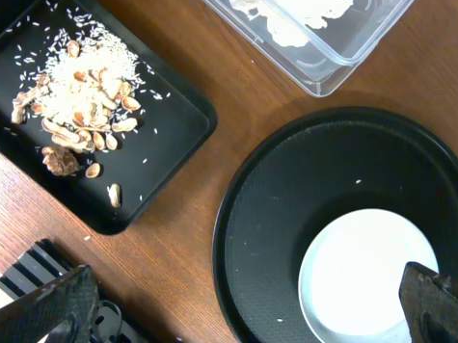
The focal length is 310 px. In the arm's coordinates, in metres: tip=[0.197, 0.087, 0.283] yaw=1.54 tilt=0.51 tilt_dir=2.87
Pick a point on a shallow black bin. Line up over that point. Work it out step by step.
Shallow black bin: pixel (352, 159)
Spot straight below the gripper: (219, 207)
Gap right in the picture ≈ 0.172 m
Gap up in the picture ≈ 0.062 m
Picture right, in the arm's axes = (cos(yaw), sin(yaw)) = (cos(1.54), sin(1.54)) = (0.031, 1.000)
Picture up, in the arm's axes = (-sin(yaw), cos(yaw)) = (-1.000, 0.031)
Move = gap right × picture right + gap up × picture up = 0.172 × (0.031, 1.000) + 0.062 × (-1.000, 0.031) = (-0.057, 0.174) m
Goal = tip + move = (0.197, 0.087) + (-0.057, 0.174) = (0.140, 0.261) m
Length of the move = √((-0.057)² + 0.174²) = 0.183 m
Already lined up (within 0.02 m)? 0.183 ≥ 0.02, so no
